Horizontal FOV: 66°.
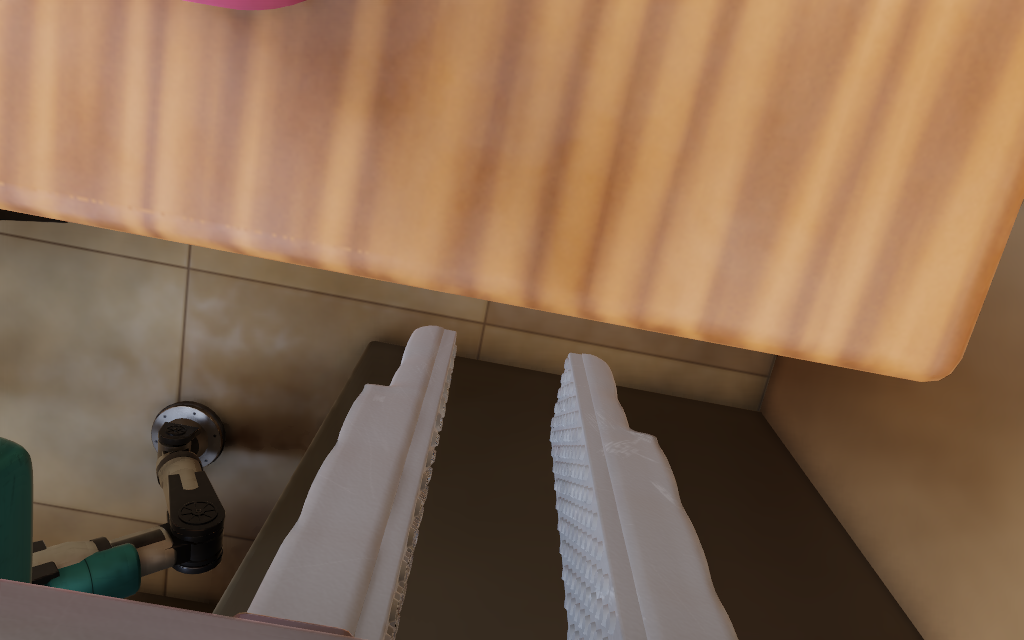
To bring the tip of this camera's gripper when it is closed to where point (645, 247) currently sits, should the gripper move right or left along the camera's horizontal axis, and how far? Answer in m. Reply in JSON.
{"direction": "right", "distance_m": 0.043}

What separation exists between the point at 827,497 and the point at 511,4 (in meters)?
0.774

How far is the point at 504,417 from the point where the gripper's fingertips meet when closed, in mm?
708

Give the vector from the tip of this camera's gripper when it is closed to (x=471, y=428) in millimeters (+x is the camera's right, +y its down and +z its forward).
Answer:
(-43, 103, 657)

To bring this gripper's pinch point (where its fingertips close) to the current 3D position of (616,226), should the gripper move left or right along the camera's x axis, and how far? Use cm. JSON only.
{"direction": "right", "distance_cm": 3.4}

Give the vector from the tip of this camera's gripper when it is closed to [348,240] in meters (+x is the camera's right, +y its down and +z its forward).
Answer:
(-0.049, -0.041, 0.036)

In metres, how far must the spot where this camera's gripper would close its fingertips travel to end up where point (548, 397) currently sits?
0.791

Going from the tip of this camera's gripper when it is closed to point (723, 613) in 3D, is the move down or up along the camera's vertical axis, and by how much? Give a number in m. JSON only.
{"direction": "down", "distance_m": 0.024}

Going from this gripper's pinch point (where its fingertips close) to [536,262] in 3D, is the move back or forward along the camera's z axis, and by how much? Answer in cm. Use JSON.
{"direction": "forward", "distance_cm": 3.7}

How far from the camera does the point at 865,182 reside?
0.775 feet

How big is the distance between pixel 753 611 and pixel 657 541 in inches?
22.96

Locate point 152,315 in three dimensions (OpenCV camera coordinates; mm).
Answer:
(-489, -6, 1070)

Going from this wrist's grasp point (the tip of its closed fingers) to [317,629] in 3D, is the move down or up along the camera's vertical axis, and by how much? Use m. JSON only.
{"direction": "down", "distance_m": 0.018}

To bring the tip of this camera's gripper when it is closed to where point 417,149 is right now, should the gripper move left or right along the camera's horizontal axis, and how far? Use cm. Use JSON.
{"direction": "left", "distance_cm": 2.6}

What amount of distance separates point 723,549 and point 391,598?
0.682 metres

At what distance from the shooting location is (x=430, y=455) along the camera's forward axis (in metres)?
0.140

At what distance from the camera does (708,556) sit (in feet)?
2.320

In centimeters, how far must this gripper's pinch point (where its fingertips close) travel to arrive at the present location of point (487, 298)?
5.2

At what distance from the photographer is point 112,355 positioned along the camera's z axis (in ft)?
3.569

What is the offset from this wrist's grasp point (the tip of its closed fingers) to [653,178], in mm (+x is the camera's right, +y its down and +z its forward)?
(44, -59, 29)
